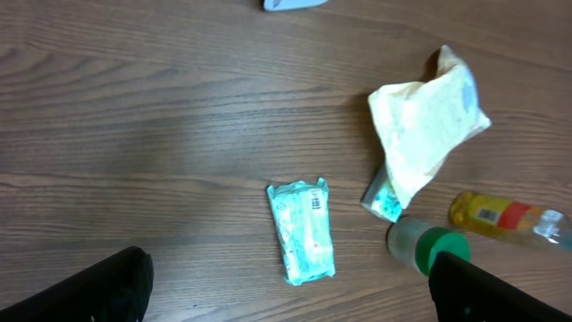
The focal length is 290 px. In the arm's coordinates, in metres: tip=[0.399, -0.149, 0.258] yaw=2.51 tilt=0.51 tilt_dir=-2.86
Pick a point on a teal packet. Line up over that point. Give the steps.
Teal packet: at (298, 199)
Where the gripper would land: (212, 177)
Error right in the image ~ 0.101 m
Error up in the image ~ -0.028 m
Image right, in the arm's axes = (cos(yaw), sin(yaw)) = (cos(2.51), sin(2.51)) = (-0.807, 0.590)
Image up, in the arm's axes = (-sin(yaw), cos(yaw)) = (-0.590, -0.807)
Move = error right * image right + error up * image up = 0.101 * (-0.807, 0.590) + (-0.028) * (-0.590, -0.807) = (-0.065, 0.082) m
Goal = tip + move = (0.399, -0.149) + (-0.065, 0.082) = (0.334, -0.067) m
Length of the move = sqrt((-0.065)**2 + 0.082**2) = 0.105 m
Lined up before moving (within 0.02 m)? 0.105 >= 0.02, so no
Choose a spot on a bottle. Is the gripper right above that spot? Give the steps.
Bottle: at (517, 223)
Where the gripper would land: (212, 177)
Error right in the image ~ 0.370 m
Error up in the image ~ -0.059 m
Image right, in the arm's axes = (cos(yaw), sin(yaw)) = (cos(2.51), sin(2.51)) = (-0.807, 0.590)
Image up, in the arm's axes = (-sin(yaw), cos(yaw)) = (-0.590, -0.807)
Move = error right * image right + error up * image up = 0.370 * (-0.807, 0.590) + (-0.059) * (-0.590, -0.807) = (-0.264, 0.266) m
Goal = tip + move = (0.399, -0.149) + (-0.264, 0.266) = (0.135, 0.117) m
Length of the move = sqrt((-0.264)**2 + 0.266**2) = 0.375 m
Lined up (within 0.02 m)? 0.375 >= 0.02, so no
